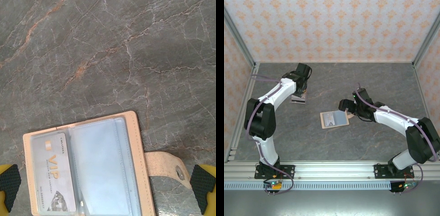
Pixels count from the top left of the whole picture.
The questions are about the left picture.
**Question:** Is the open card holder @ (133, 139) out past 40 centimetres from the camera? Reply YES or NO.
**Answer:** NO.

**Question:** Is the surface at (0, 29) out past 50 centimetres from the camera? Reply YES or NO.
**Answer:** NO.

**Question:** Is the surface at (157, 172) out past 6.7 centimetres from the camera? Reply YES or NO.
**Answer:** YES.

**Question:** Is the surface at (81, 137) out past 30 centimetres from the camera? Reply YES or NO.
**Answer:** NO.

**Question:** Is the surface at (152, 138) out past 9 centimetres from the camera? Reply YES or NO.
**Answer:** YES.

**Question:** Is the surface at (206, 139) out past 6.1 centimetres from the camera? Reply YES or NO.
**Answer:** YES.

